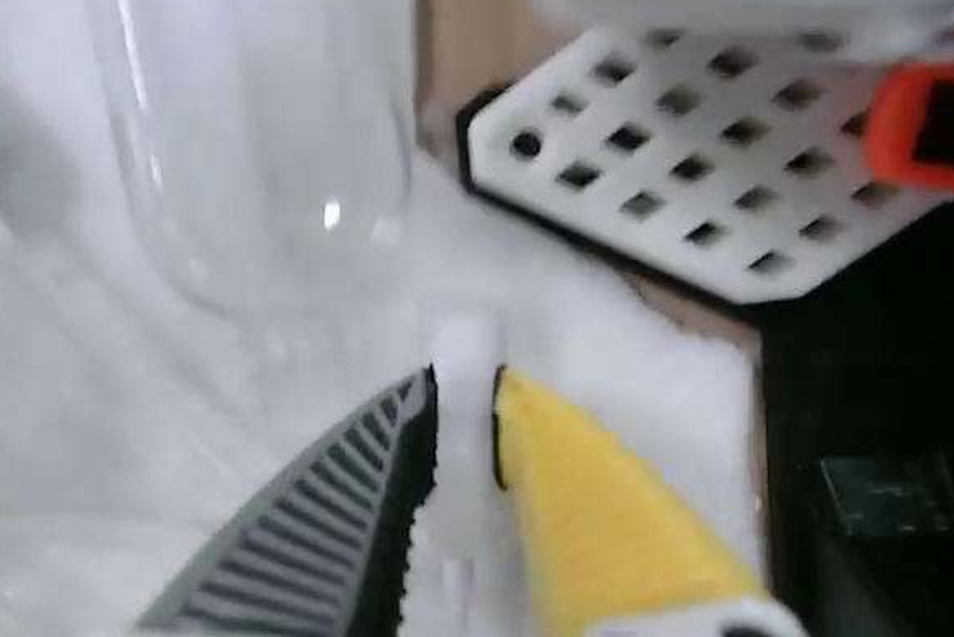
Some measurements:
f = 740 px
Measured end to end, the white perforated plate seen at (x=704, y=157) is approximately 62 mm.
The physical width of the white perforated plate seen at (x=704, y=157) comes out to 34 mm.
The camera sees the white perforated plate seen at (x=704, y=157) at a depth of 106 mm.
